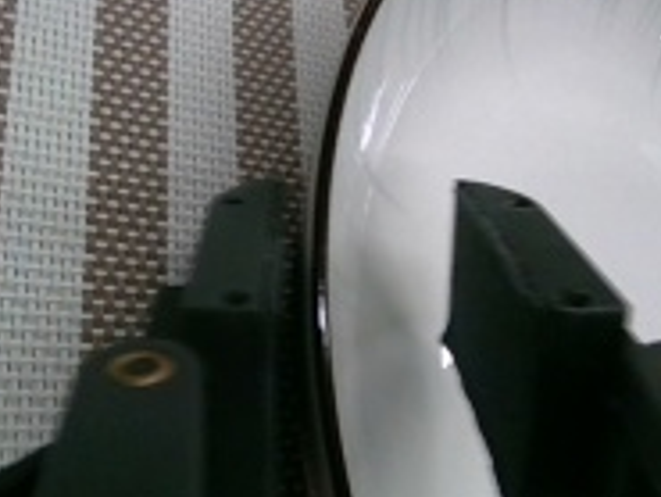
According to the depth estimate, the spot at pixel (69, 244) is 100 millimetres from the camera.
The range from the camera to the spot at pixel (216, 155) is 116 millimetres.
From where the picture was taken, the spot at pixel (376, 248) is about 107 millimetres away.
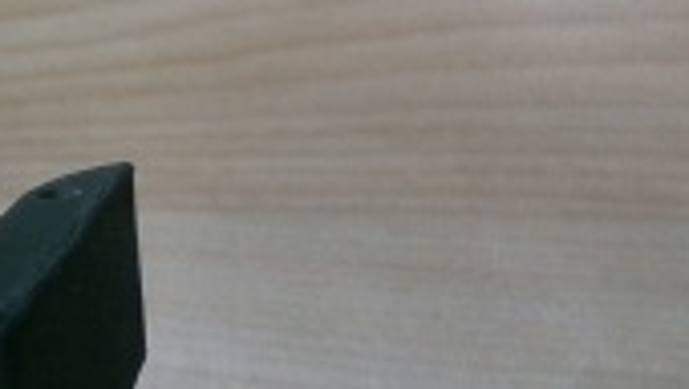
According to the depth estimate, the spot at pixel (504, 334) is 129 millimetres from the camera.
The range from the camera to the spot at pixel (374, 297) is 135 millimetres.
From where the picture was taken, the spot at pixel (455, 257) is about 137 millimetres away.
